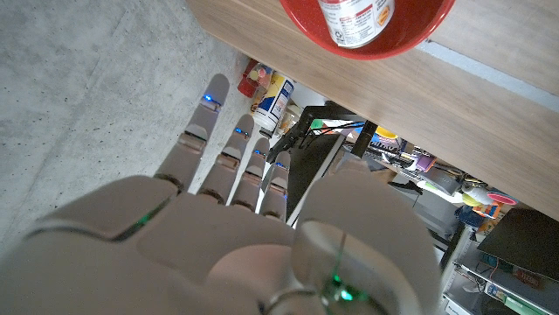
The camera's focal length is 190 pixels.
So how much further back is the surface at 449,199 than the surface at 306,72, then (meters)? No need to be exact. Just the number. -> 0.61
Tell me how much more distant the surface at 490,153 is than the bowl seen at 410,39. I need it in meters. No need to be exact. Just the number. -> 0.17
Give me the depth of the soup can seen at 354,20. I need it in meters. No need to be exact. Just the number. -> 0.19
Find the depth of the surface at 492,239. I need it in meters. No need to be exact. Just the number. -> 0.77
